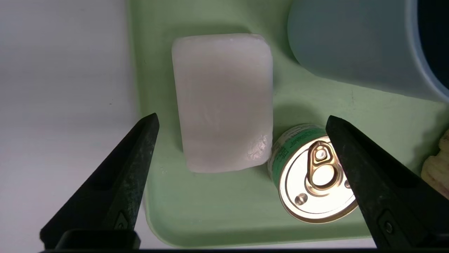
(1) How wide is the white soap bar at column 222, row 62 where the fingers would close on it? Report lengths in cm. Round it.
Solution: 6 centimetres
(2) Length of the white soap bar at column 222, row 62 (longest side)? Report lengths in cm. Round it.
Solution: 8 centimetres
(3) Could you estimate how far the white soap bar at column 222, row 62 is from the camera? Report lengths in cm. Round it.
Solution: 13 centimetres
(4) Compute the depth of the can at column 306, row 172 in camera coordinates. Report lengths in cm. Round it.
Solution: 15 centimetres
